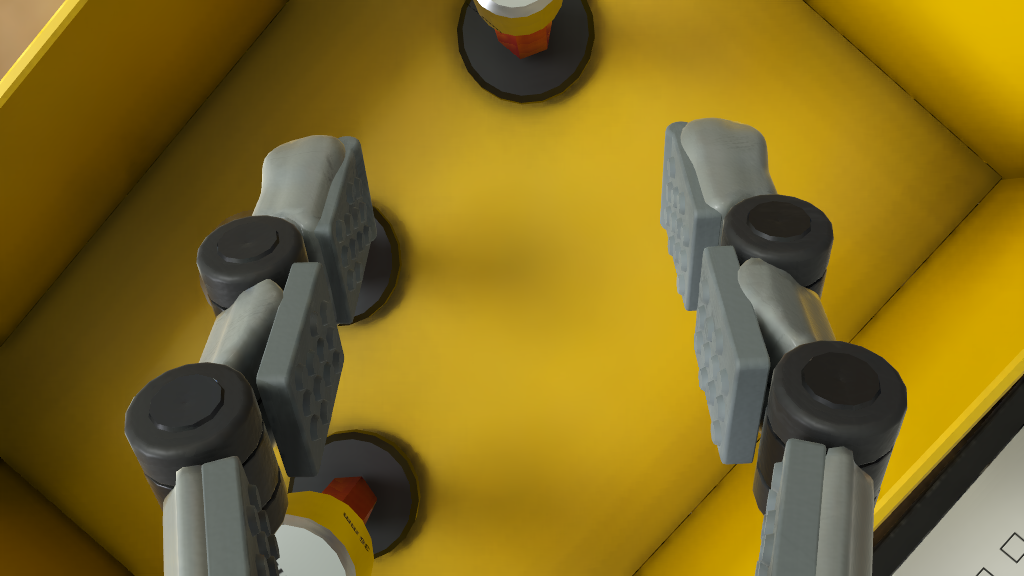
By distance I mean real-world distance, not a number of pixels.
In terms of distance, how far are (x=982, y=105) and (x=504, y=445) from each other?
0.178m

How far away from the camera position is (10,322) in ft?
1.034

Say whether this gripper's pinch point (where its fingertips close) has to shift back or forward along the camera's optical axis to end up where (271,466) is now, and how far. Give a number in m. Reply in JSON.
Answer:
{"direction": "back", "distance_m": 0.028}

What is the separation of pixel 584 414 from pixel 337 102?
131mm

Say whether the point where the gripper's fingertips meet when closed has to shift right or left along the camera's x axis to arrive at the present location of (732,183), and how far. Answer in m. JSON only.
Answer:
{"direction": "right", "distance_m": 0.027}

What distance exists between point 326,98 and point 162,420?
23.2 centimetres

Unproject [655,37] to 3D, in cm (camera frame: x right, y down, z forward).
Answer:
(4.6, -8.1, 30.5)

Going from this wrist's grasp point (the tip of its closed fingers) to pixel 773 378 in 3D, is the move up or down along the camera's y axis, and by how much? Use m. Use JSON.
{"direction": "down", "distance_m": 0.017}

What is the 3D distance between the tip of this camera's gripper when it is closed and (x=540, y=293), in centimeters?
18.2

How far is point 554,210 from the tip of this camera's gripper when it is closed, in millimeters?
181

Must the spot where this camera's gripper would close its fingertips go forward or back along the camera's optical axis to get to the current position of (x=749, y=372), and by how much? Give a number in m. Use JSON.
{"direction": "back", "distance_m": 0.032}

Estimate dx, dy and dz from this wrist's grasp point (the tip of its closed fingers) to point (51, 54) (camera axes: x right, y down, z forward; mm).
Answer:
(-108, -47, 91)

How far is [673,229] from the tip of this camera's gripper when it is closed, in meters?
0.022

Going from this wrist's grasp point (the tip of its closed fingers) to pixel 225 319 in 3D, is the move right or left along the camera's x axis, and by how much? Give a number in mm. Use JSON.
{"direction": "left", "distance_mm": 34}

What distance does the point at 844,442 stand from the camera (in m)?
0.090

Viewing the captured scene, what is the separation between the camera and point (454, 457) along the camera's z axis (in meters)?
0.317

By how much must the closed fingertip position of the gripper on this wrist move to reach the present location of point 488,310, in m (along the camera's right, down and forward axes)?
(-0.008, 0.016, 0.183)

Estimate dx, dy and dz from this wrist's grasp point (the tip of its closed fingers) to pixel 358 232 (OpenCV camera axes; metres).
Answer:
(-0.022, 0.000, 0.003)

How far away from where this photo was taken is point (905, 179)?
0.304m

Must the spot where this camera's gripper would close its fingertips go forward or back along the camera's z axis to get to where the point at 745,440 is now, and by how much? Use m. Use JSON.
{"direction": "back", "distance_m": 0.025}
